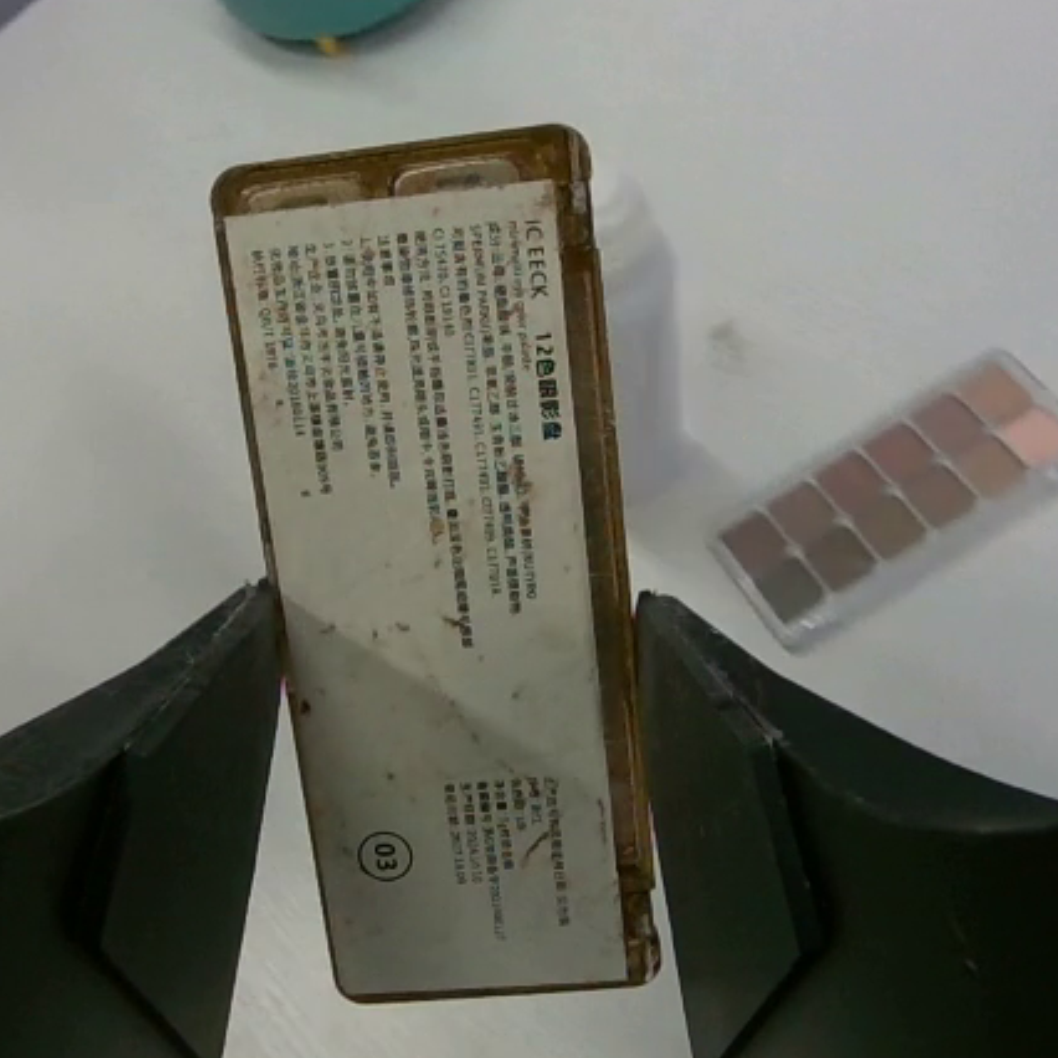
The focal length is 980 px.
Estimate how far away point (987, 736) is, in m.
0.31
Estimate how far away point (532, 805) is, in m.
0.14
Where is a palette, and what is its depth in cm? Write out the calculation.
Pixel: (838, 540)
Opposite edges: (748, 596), (1056, 399)
Span in the image = √((1056 - 748)² + (596 - 399)²) = 366 px
Real span ≈ 13.2 cm
Distance = focal length · real span / span in the image = 980 · 13.2 / 366 = 35.3 cm
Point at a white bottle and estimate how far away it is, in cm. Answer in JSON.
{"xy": [639, 262], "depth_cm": 25.5}
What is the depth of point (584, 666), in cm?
13.8
